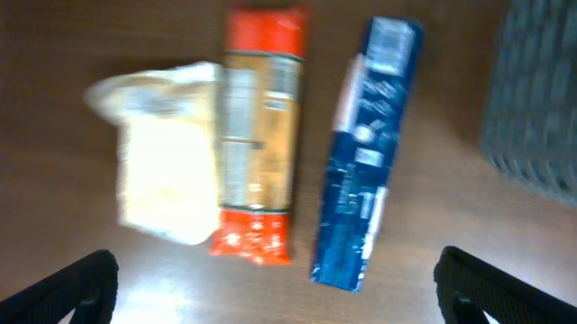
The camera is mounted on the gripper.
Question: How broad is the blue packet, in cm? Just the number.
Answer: 6.1

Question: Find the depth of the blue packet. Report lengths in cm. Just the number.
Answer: 28.0

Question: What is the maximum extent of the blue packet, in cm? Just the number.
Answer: 26.8

